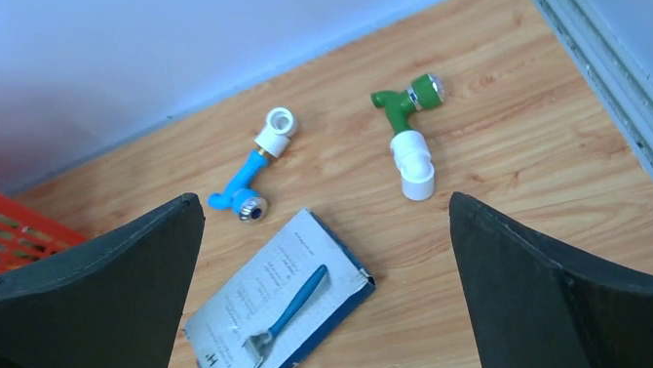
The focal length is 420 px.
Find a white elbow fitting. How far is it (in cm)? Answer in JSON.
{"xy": [408, 147], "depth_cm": 43.0}
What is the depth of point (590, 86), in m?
0.431
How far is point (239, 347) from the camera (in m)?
0.421
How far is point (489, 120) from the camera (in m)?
0.457
